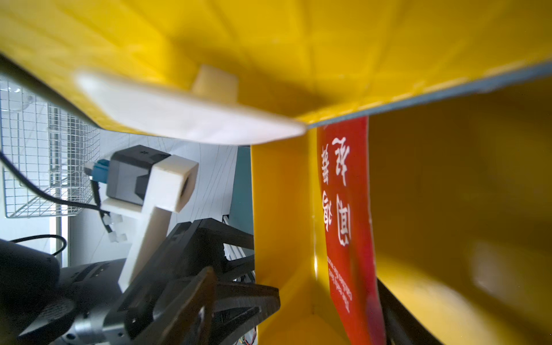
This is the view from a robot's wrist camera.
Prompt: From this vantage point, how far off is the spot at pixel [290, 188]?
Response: Looks like 16.0 cm.

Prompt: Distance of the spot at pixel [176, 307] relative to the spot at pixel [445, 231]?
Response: Just about 12.6 cm.

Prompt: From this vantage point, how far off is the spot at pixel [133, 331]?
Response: Roughly 10.9 cm.

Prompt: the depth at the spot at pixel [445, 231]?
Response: Maybe 9.8 cm.

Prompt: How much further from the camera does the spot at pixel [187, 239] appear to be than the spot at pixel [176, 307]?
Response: 9.3 cm more distance.

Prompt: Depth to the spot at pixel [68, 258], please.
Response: The spot at pixel [68, 258] sits about 51.1 cm away.

